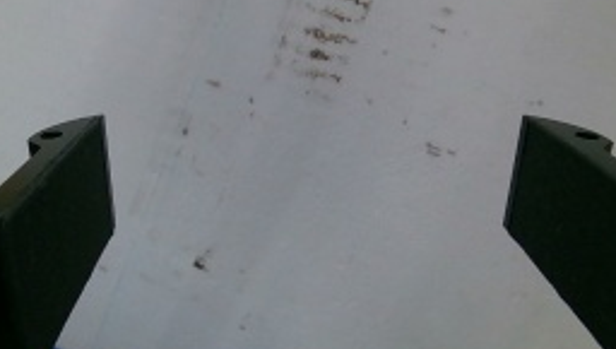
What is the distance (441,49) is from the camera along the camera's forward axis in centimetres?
28.4

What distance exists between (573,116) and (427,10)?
0.311 ft

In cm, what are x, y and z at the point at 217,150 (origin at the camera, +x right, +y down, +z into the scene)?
(-5.2, -1.4, 29.3)

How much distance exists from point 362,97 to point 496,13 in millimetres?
84

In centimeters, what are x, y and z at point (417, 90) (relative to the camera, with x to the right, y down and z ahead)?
(5.9, -4.6, 28.6)

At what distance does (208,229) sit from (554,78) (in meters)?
0.205

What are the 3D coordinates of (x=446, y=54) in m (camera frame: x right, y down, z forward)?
(0.074, -0.065, 0.284)

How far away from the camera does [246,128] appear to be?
0.292 metres

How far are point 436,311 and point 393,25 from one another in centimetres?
15.8

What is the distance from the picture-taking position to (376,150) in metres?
0.290

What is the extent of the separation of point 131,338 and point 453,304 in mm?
184

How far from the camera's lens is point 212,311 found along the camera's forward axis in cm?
30.2

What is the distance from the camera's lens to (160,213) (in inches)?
11.73

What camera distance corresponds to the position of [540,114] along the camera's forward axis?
0.936 feet

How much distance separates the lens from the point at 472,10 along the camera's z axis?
28.1 centimetres

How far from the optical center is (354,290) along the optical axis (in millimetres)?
297

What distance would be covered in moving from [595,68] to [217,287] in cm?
23.6

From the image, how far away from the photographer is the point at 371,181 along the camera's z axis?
0.292m
